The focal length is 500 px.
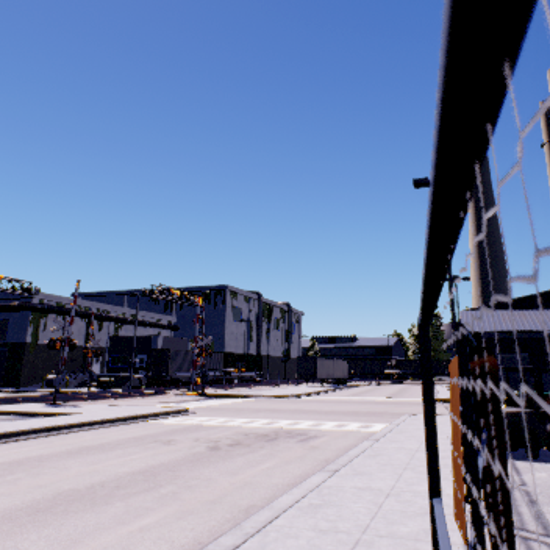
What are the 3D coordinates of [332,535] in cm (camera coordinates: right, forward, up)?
(72, 652, -314)

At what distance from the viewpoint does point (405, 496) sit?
846 centimetres

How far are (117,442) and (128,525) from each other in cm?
936

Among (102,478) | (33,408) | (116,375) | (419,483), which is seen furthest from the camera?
(116,375)

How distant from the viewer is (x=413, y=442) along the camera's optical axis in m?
14.6

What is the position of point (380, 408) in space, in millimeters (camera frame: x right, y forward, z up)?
(6615, 31777, -8059)

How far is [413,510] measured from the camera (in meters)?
7.62

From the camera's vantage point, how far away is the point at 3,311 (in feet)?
197

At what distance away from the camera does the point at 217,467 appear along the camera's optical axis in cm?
1247

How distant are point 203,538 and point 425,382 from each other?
250 inches

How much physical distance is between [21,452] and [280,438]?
7836 millimetres

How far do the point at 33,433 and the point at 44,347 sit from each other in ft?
157

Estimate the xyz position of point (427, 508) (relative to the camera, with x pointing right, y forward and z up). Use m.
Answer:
(2.27, 7.70, -3.38)

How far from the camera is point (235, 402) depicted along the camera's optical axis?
125 ft

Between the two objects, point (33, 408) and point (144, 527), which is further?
point (33, 408)

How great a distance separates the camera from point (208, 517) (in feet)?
27.3

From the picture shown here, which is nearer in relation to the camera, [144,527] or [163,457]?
[144,527]

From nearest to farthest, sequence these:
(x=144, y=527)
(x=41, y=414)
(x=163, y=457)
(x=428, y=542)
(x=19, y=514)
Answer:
1. (x=428, y=542)
2. (x=144, y=527)
3. (x=19, y=514)
4. (x=163, y=457)
5. (x=41, y=414)

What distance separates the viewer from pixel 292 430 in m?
20.1

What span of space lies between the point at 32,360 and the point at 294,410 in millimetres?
41796

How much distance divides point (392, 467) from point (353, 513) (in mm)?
3692

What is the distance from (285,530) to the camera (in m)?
6.73
